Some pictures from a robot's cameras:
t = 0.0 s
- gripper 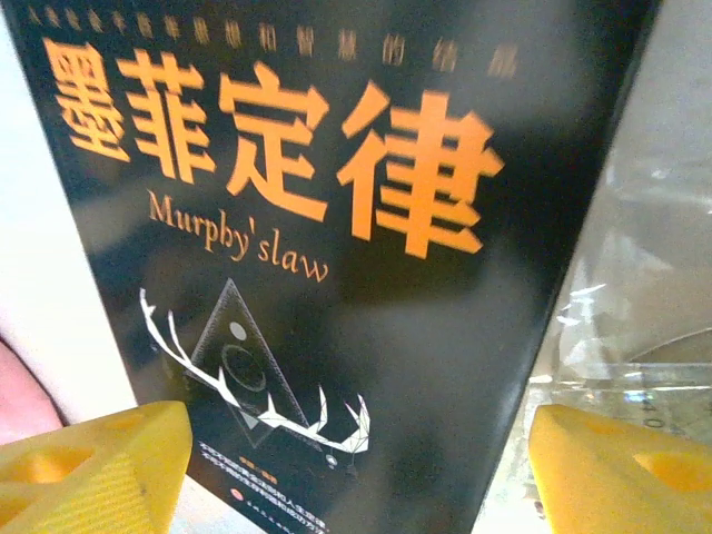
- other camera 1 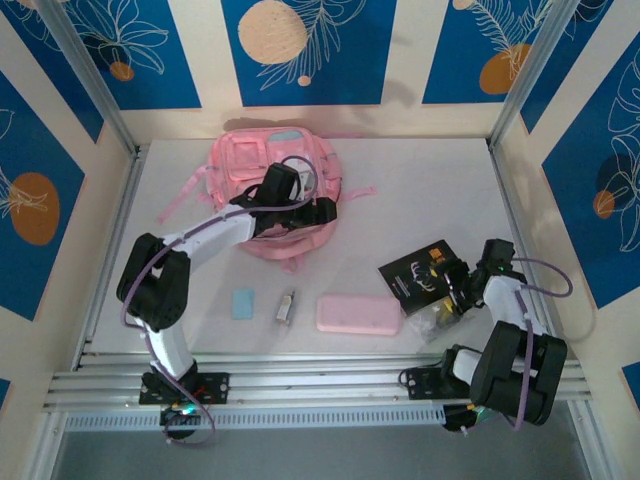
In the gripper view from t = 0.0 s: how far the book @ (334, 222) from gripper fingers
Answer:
~1.7 inches.
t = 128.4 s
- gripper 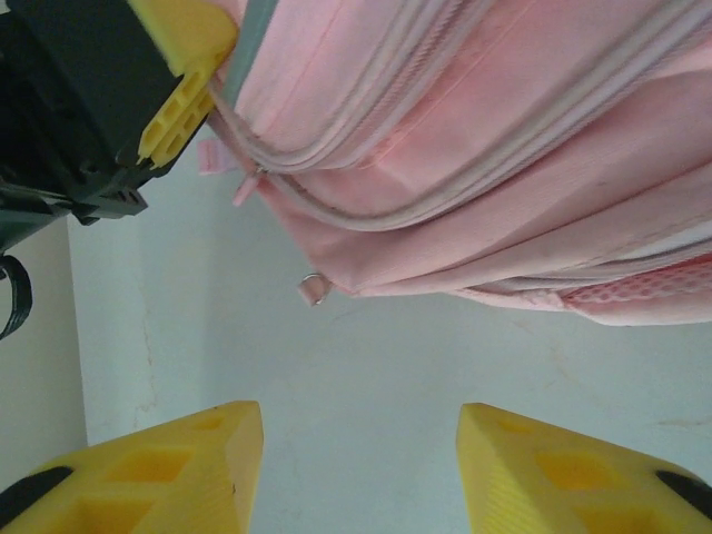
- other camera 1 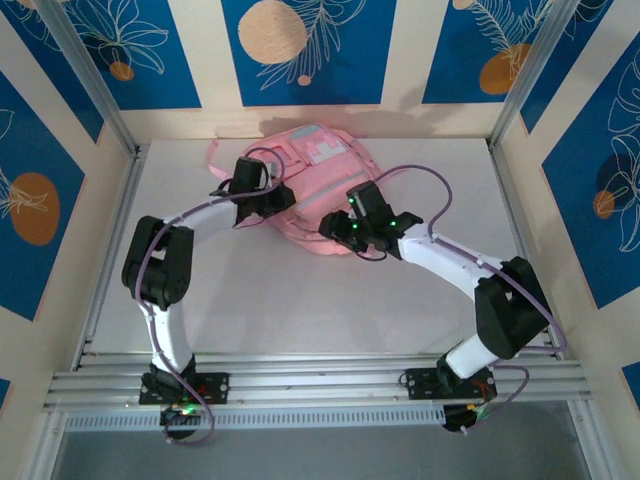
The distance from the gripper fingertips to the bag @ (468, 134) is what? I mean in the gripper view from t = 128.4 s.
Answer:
~2.8 inches.
